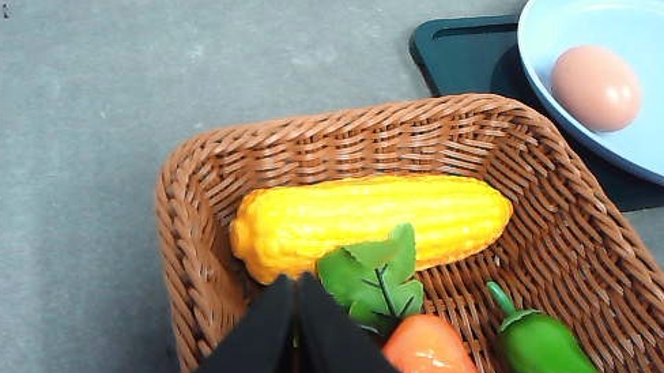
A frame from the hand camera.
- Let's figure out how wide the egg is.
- 0.06 m, roughly.
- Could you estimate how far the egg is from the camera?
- About 0.37 m from the camera.
